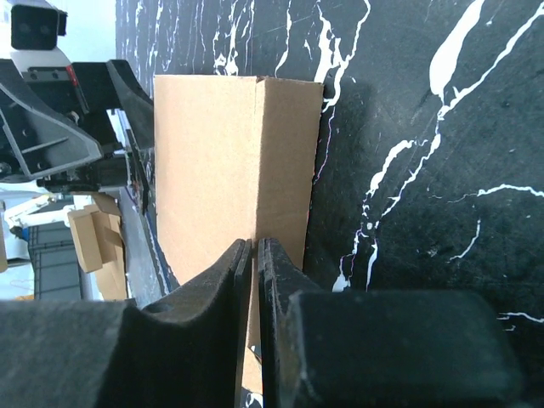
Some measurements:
**Question:** In the direction the fingers point, how far is the box at 236,138 ahead of the jaws?
Options: 2.2 centimetres | 3.9 centimetres
**Answer:** 3.9 centimetres

**Question:** Is the closest approach of the TCP's axis to the box at 236,138 within 4 centimetres?
Options: Yes | No
**Answer:** Yes

